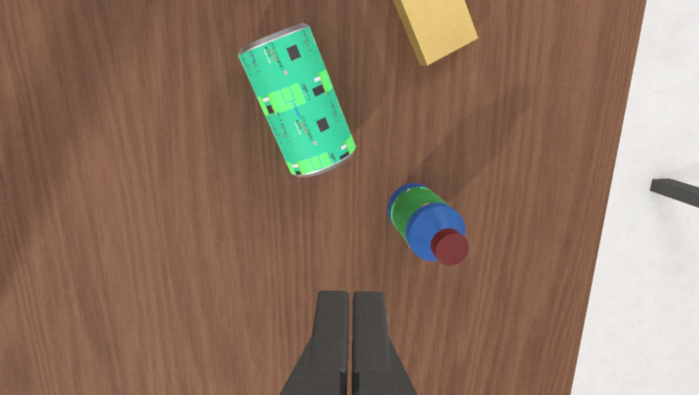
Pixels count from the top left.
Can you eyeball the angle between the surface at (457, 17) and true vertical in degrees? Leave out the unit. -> 90
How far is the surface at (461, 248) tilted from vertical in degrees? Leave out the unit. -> 90
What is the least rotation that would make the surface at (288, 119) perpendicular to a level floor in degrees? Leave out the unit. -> 62
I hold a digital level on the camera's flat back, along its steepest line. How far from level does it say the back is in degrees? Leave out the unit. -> 20
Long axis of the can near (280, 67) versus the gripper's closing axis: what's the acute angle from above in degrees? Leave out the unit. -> 68
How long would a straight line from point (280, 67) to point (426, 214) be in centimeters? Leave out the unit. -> 17.9
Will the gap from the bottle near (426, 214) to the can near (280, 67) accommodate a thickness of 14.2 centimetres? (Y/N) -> N.
